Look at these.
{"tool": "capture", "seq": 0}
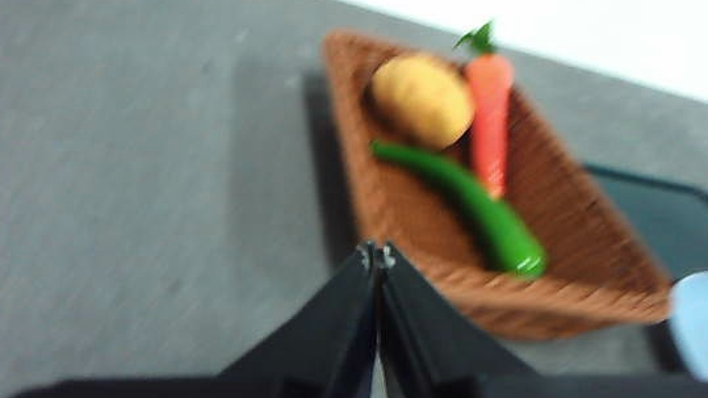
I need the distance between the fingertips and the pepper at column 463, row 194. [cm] 30.2 centimeters
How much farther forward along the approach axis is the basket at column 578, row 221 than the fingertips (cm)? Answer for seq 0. 26.7 centimeters
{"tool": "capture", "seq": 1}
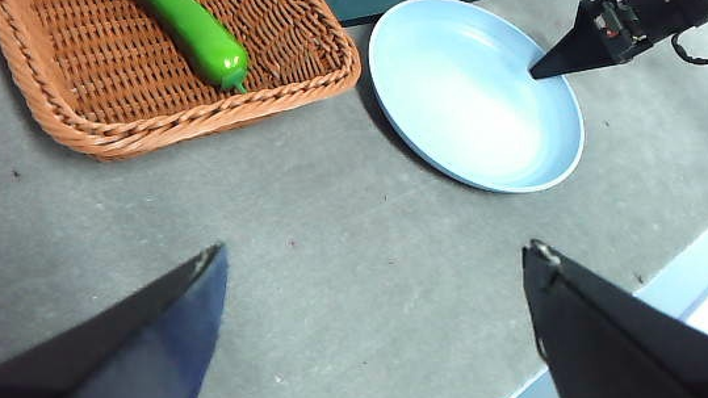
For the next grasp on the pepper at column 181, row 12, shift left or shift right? left
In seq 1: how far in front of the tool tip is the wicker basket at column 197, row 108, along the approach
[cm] 19.8 centimeters
